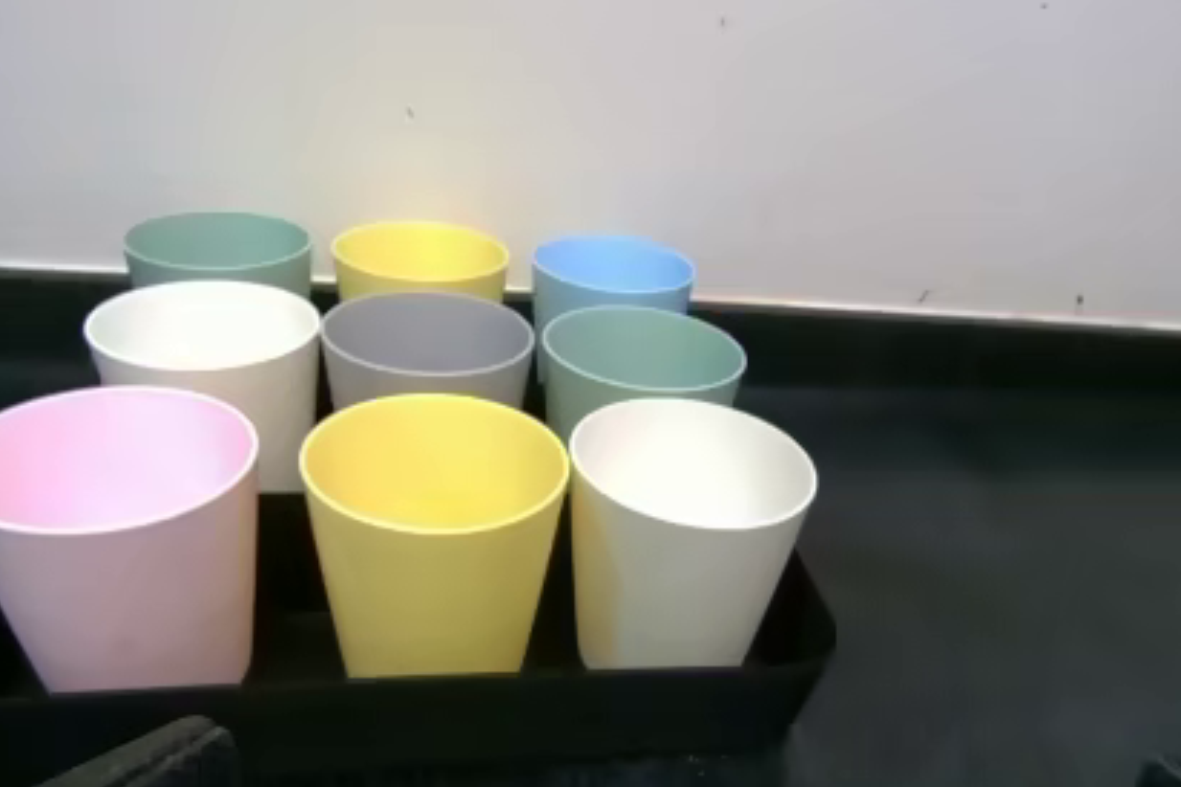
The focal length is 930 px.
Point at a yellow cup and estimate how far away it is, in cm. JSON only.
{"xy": [432, 466], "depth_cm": 28.8}
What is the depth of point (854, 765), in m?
0.300
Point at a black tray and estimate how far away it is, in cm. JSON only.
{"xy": [311, 719], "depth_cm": 25.7}
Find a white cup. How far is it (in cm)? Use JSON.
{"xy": [693, 489], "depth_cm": 31.0}
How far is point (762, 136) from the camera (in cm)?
45.4
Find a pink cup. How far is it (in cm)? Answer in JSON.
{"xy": [99, 478], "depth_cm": 26.8}
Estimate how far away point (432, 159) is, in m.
0.436
